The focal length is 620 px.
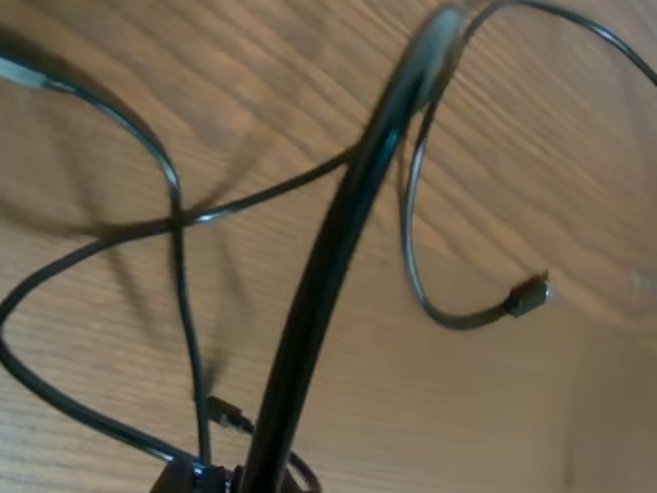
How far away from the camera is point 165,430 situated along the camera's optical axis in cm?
26.0

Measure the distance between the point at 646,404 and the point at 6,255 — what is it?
0.554m

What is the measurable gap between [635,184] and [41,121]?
1.414 feet

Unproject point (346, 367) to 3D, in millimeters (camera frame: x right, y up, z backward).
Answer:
(8, -64, -328)

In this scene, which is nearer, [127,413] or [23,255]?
[23,255]

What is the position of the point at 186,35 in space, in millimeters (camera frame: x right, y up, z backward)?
(-56, 82, -239)

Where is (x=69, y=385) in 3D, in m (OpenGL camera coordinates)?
(-0.101, -0.054, -0.228)

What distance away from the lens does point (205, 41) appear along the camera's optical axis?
0.245 m

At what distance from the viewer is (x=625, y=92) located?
463mm

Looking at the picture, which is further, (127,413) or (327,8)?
(327,8)

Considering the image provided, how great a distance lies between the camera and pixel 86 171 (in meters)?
0.221

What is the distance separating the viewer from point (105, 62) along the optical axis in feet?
0.720

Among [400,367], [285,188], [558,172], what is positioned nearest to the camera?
[285,188]

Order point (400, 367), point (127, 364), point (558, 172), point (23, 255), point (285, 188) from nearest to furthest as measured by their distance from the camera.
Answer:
1. point (23, 255)
2. point (127, 364)
3. point (285, 188)
4. point (400, 367)
5. point (558, 172)

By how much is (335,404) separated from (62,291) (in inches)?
6.37

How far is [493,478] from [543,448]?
0.191 ft

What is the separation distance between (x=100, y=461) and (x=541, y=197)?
12.22 inches

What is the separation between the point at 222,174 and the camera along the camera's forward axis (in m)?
0.260

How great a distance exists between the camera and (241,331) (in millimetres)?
280

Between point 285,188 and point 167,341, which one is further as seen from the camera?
point 285,188

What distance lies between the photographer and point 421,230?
34.9 centimetres

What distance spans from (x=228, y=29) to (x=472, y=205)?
0.184 m

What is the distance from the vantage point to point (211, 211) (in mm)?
259
